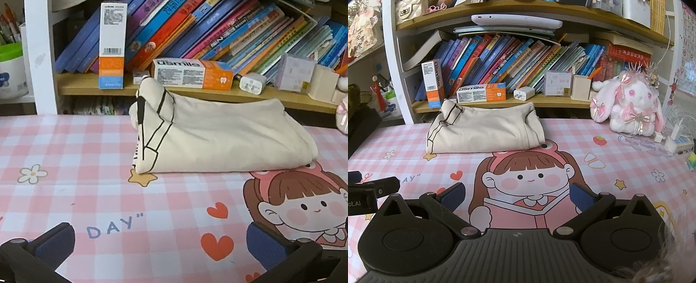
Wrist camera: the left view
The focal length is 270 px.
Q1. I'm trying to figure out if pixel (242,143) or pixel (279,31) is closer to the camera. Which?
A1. pixel (242,143)

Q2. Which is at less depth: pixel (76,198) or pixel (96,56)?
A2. pixel (76,198)

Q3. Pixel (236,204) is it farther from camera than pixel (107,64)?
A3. No

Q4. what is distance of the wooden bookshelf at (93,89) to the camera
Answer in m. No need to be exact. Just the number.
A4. 0.43

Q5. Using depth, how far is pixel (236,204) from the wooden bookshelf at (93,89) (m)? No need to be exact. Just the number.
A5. 0.29

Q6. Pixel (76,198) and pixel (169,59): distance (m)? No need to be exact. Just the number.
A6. 0.30

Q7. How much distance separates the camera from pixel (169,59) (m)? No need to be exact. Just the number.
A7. 0.47

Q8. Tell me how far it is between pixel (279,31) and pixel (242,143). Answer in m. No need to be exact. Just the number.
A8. 0.31

